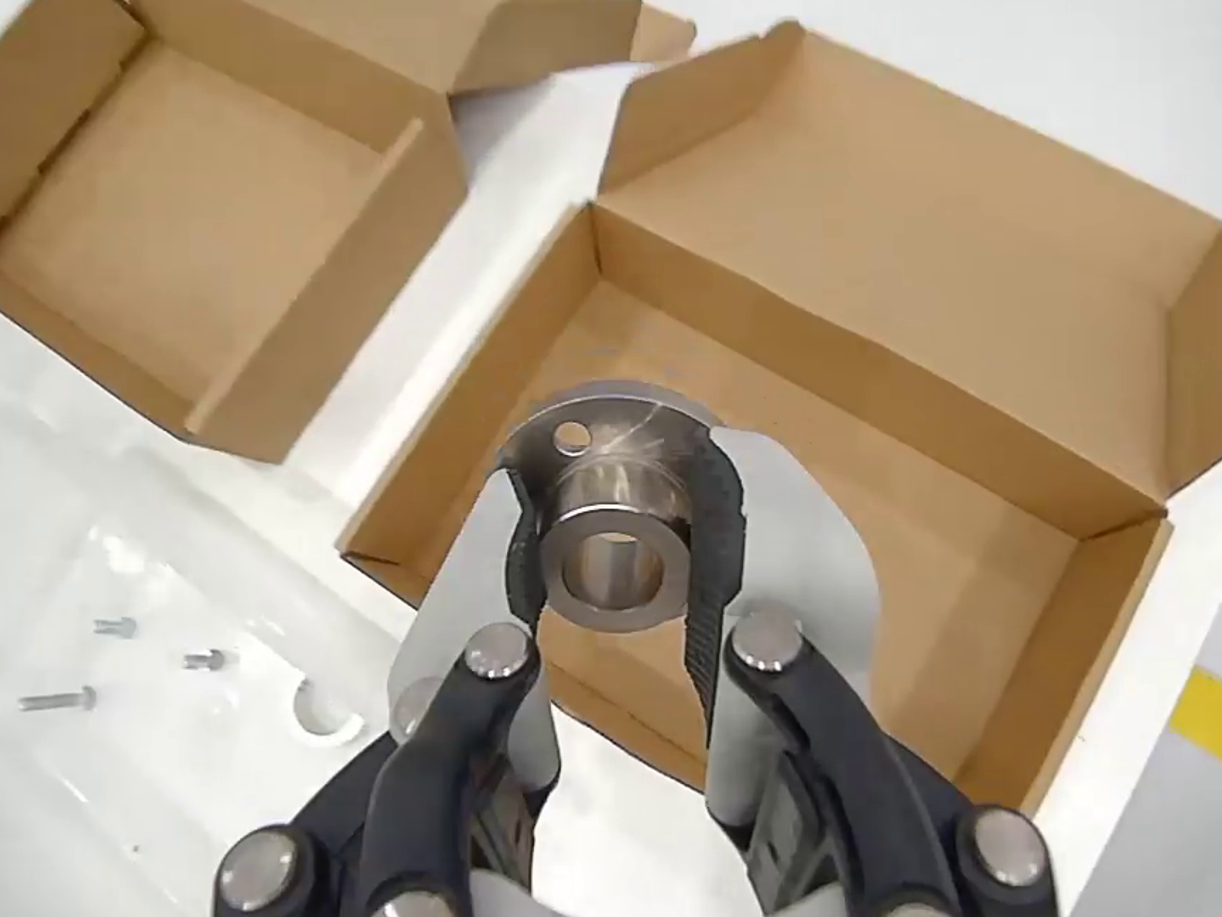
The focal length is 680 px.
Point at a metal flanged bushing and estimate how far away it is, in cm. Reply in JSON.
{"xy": [599, 458], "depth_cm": 13.5}
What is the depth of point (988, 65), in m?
1.197
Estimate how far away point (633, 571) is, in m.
0.139
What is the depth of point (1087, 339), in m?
0.358
